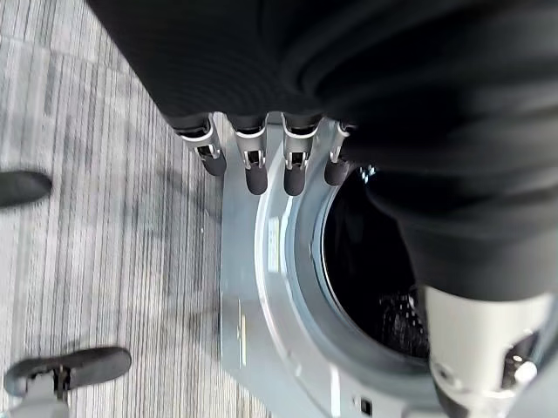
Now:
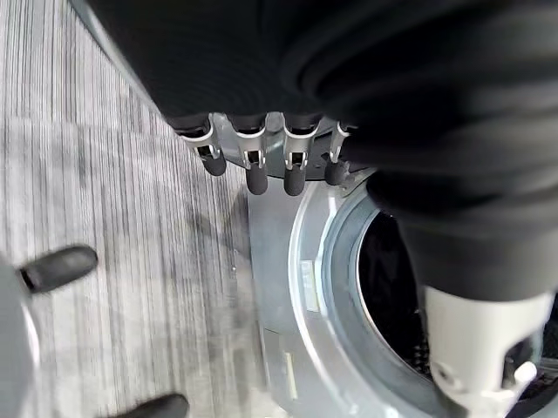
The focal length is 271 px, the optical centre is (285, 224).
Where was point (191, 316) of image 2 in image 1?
[147, 269]
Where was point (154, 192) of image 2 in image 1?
[125, 135]
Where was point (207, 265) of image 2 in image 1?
[172, 219]
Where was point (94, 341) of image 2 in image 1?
[36, 277]
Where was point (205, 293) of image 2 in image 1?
[167, 249]
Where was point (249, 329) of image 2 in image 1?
[209, 291]
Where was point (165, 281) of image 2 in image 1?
[124, 228]
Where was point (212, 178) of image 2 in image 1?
hidden
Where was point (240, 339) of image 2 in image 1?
[197, 301]
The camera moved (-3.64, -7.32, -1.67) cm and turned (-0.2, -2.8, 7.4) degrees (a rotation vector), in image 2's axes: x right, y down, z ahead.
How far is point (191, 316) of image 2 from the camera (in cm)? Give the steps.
In image 1: (147, 269)
Lens distortion: small
With the camera's turn undone = (147, 269) rotated by (0.2, 2.8, -7.4) degrees = (170, 283)
Shift in y = 283 - 316 = -33 px
Pixels from centre = 283 - 224 = 59 px
Depth = (focal length * move down - pixels from centre * move ahead) / shift = (271 * (-7.32) - 59 * (-1.67)) / (-33) = (-1983.72 - (-98.53)) / (-33) = -1885.19 / (-33) = 57.1 cm
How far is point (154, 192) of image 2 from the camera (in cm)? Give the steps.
In image 1: (125, 135)
Lens distortion: small
With the camera's turn undone = (125, 135) rotated by (0.2, 2.8, -7.4) degrees = (132, 156)
Shift in y = 156 - 192 = -36 px
Pixels from centre = 156 - 224 = -68 px
Depth = (focal length * move down - pixels from centre * move ahead) / shift = (271 * (-7.32) - (-68) * (-1.67)) / (-36) = (-1983.72 - 113.56) / (-36) = -2097.28 / (-36) = 58.3 cm
